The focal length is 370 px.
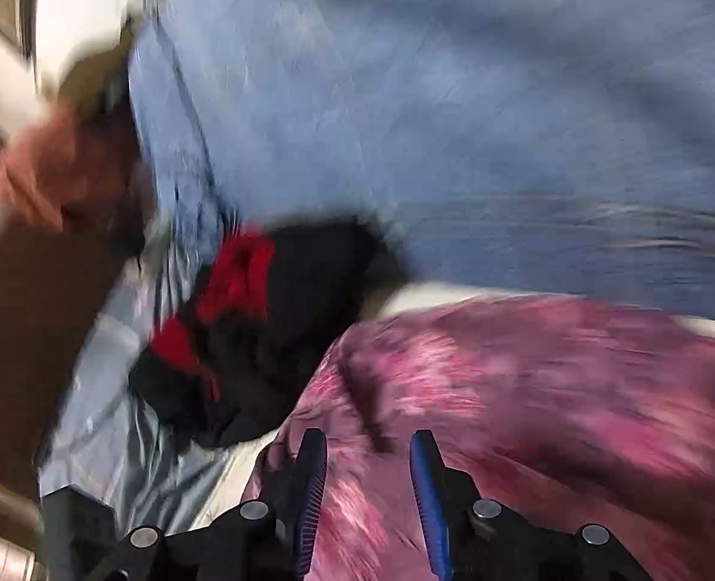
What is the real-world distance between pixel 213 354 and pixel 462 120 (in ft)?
0.933

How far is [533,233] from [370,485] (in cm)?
15.4

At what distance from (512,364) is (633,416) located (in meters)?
0.067

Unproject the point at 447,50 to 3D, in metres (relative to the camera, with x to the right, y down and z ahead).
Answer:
(0.040, -0.112, 0.141)

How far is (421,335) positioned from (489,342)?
0.139 feet

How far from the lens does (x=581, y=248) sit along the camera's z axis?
146mm

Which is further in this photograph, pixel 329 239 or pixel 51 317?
pixel 51 317

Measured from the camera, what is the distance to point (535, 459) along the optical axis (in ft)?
0.458

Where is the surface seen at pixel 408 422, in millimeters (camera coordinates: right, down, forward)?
(28, 71, 190)

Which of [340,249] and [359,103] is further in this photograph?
[340,249]

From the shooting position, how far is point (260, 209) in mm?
307

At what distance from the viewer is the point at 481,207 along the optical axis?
0.174 meters

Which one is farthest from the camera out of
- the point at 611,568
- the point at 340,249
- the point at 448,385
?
the point at 340,249

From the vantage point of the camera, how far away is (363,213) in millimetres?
232

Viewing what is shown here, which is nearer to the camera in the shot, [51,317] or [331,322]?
[331,322]

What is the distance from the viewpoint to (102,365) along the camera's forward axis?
17.78 inches

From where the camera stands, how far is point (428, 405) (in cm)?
18.9

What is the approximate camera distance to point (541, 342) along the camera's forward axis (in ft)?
0.550

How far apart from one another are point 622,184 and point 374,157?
132 mm

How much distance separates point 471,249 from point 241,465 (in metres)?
0.246

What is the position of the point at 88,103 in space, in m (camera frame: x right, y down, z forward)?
(-0.495, -0.372, 0.491)

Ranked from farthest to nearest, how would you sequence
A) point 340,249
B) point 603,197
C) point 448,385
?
point 340,249 → point 448,385 → point 603,197

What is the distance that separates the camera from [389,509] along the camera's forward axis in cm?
16.5
